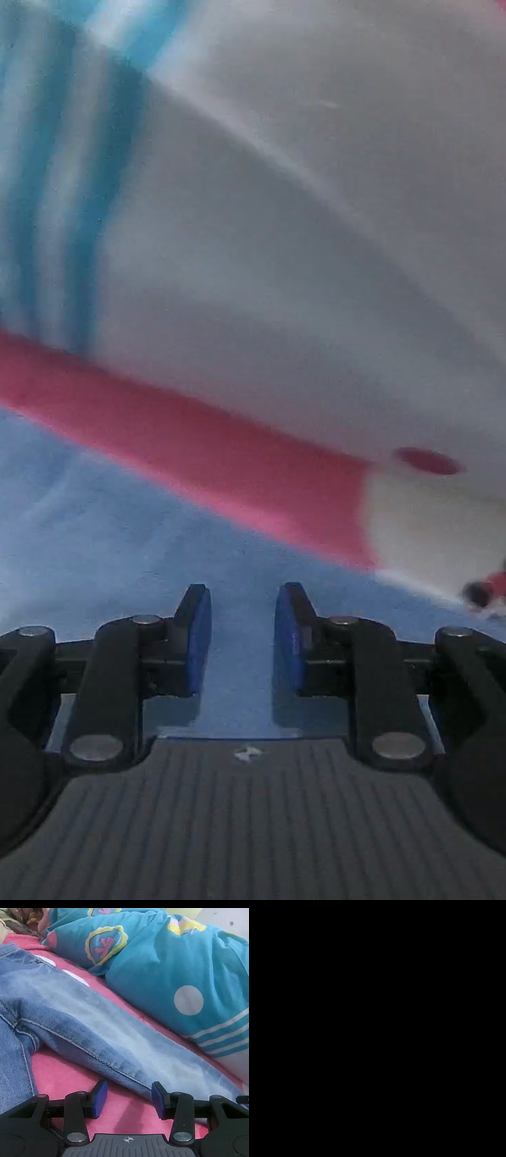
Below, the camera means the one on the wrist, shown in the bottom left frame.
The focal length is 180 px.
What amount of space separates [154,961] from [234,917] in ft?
7.949

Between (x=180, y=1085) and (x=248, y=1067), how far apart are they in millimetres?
227

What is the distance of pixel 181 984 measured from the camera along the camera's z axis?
12.67 inches

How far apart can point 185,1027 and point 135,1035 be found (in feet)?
0.435

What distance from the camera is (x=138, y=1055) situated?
21.8cm

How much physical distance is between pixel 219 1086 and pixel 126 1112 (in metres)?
0.222

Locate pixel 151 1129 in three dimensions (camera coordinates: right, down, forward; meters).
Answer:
(0.025, 0.089, 0.144)

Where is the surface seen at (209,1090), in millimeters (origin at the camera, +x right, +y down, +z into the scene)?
(136, 92, 251)

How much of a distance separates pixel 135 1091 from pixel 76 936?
0.399 m

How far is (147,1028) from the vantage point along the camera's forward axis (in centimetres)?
31.7

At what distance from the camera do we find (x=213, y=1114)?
0.075m

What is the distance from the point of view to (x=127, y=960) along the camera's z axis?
0.372 m

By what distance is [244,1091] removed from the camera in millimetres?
346

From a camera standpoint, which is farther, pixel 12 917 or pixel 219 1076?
pixel 12 917

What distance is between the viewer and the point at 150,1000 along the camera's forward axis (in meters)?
0.362

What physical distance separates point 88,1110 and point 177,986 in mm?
295

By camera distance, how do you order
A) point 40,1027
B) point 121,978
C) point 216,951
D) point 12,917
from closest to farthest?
1. point 40,1027
2. point 216,951
3. point 121,978
4. point 12,917

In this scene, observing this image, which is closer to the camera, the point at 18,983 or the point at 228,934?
the point at 18,983

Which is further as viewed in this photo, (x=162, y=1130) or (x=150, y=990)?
(x=150, y=990)

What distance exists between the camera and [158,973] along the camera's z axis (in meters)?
0.340

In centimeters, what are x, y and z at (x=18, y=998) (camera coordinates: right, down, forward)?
(-10.5, -3.5, 15.1)

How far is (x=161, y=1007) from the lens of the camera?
35.4 cm

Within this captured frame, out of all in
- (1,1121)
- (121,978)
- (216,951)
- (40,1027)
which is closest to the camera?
(1,1121)
